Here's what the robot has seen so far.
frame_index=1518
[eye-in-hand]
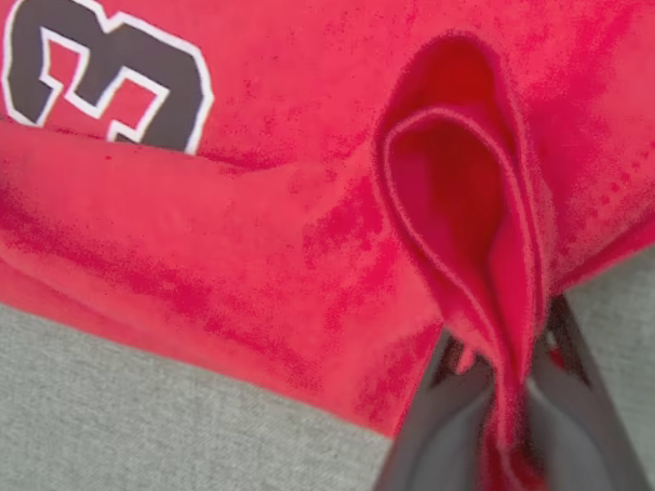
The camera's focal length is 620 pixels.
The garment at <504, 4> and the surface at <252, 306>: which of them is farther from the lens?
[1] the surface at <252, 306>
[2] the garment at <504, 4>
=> 1
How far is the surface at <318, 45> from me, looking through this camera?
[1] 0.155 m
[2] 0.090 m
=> 1
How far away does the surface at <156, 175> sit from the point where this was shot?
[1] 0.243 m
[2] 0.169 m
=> 2
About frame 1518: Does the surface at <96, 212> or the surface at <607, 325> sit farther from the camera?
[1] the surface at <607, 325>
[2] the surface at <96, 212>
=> 2
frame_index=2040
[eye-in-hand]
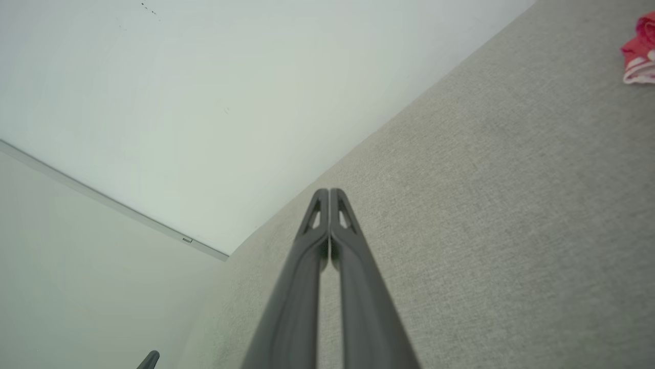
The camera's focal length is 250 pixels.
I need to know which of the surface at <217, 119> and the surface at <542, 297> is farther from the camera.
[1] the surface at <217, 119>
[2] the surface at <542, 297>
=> 1
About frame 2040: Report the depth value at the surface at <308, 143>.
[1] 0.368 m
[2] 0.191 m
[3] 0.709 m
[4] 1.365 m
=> 3
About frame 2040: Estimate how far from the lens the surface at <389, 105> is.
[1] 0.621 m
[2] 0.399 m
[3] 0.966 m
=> 1
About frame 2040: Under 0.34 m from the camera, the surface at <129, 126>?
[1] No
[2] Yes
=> 1
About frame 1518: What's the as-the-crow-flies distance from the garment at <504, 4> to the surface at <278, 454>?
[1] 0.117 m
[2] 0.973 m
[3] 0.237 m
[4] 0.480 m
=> 1
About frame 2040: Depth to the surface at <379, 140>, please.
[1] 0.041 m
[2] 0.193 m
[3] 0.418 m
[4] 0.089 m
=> 3
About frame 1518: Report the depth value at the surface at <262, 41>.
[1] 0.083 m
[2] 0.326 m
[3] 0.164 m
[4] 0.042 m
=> 3
